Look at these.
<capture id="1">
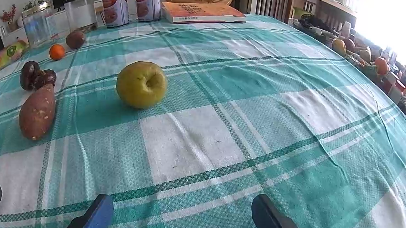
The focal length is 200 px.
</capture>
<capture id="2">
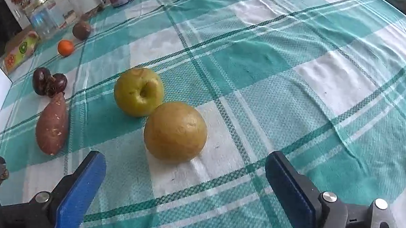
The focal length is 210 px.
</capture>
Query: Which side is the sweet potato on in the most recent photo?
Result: Left
